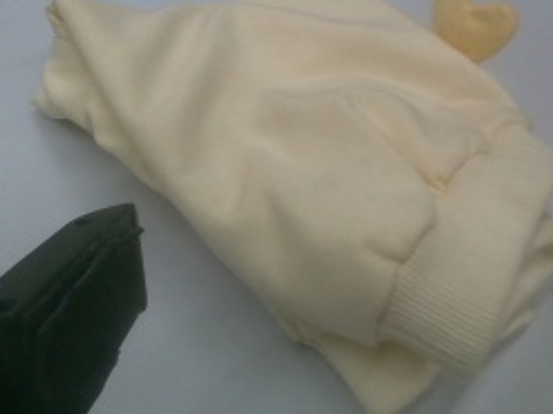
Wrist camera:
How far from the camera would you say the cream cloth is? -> 15.3 cm
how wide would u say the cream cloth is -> 19.7 cm
